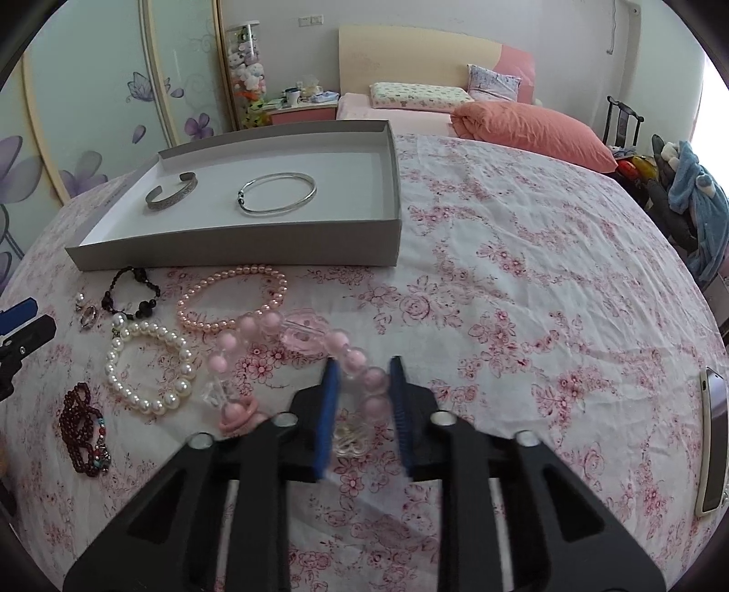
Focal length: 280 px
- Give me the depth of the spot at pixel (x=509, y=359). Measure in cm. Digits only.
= 12.9
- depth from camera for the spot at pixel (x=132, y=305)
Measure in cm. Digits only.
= 15.3
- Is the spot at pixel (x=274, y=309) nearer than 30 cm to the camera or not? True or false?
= True
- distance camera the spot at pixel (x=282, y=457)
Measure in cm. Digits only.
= 6.4
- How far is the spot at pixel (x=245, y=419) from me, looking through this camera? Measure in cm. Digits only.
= 10.9
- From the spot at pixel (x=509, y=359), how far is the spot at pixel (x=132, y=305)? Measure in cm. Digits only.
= 24.7
